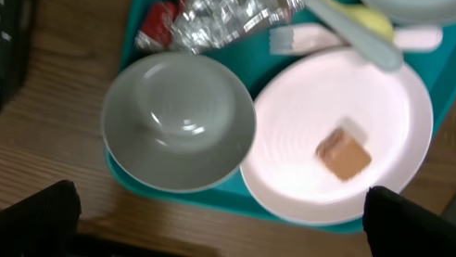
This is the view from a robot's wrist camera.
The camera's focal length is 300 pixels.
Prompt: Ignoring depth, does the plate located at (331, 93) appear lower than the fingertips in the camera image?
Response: No.

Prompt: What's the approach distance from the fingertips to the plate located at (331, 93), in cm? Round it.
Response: 18 cm in the pointing direction.

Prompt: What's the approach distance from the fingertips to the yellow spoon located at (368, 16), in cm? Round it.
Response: 18 cm in the pointing direction.

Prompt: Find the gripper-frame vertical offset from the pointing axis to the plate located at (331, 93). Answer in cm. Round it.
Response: Shift 5 cm down.

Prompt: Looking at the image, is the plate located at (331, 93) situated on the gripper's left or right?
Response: Right, no doubt.

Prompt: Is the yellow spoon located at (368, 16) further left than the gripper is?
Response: No.

